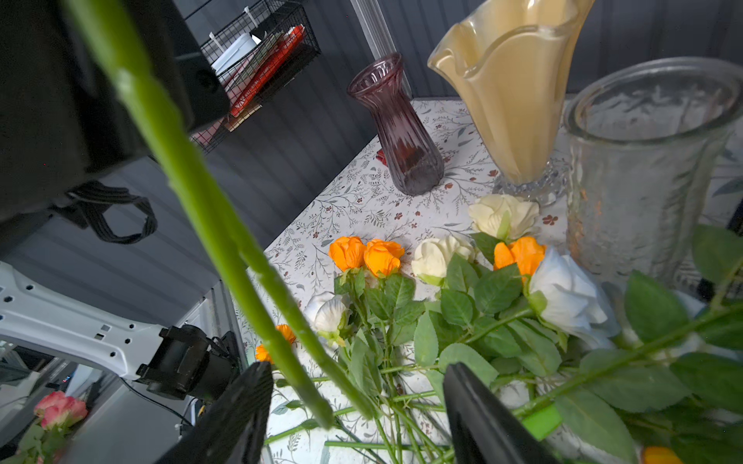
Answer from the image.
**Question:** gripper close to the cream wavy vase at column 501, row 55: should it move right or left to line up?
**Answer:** Right.

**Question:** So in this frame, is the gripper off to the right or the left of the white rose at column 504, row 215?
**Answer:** Left.

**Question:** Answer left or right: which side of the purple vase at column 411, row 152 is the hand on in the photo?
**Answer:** Left.

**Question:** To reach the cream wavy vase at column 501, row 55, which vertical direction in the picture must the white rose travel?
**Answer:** Up.

